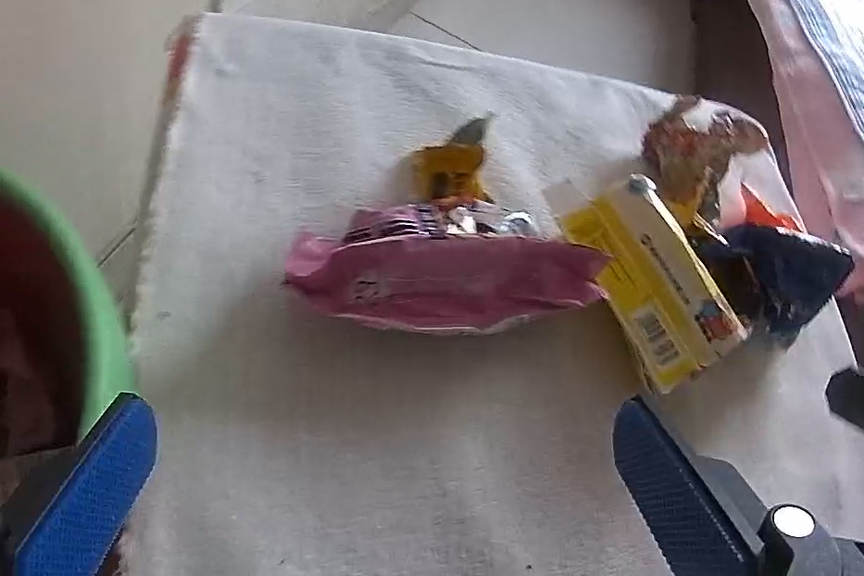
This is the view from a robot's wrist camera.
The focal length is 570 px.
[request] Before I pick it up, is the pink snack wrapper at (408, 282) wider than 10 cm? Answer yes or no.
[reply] No
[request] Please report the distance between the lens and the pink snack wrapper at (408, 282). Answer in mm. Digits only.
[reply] 242
